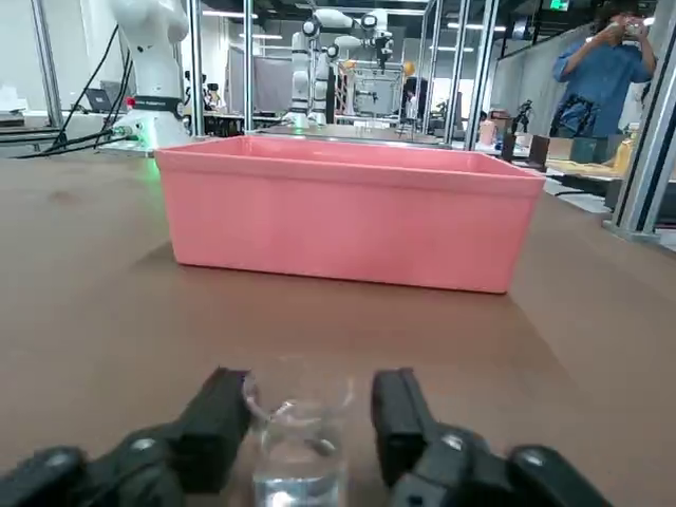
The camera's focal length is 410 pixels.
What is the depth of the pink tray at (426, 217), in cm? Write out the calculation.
Actual size ≈ 30.0 cm
Edge pixels: (163, 193), (527, 226)
Size in the image = sqrt((527 - 163)^2 + (226 - 193)^2) = 365 px
Distance = focal length * actual size / size in the image = 410 * 30.0 / 365 = 33.7 cm
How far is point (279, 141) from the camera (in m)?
0.549
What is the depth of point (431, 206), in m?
0.324
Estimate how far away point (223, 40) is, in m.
5.486
